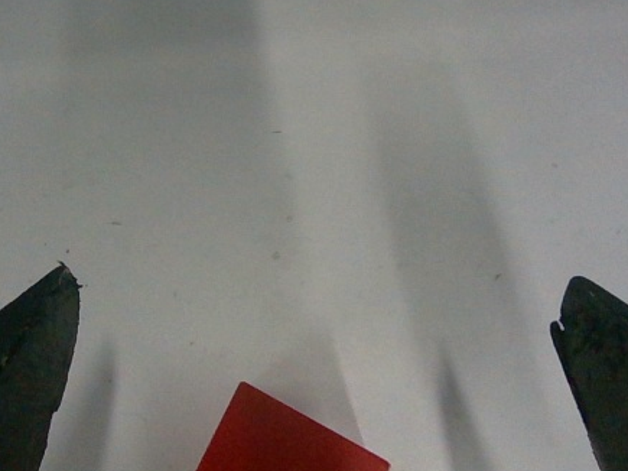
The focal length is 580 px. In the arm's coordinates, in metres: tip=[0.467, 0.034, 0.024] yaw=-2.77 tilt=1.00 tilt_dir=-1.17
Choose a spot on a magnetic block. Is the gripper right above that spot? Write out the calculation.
Magnetic block: at (289, 454)
Spot straight below the gripper: (312, 347)
Offset right in the image ≈ -0.005 m
Offset up in the image ≈ -0.026 m
Image right, in the arm's axes = (cos(yaw), sin(yaw)) = (cos(-2.77), sin(-2.77)) = (-0.932, -0.363)
Image up, in the arm's axes = (-sin(yaw), cos(yaw)) = (0.363, -0.932)
Move = offset right * image right + offset up * image up = -0.005 * (-0.932, -0.363) + (-0.026) * (0.363, -0.932) = (-0.005, 0.026) m
New position = tip + move = (0.467, 0.034) + (-0.005, 0.026) = (0.462, 0.060) m
Distance to move = sqrt((-0.005)^2 + 0.026^2) = 0.026 m
Lined up (within 0.02 m)? 0.026 >= 0.02, so no
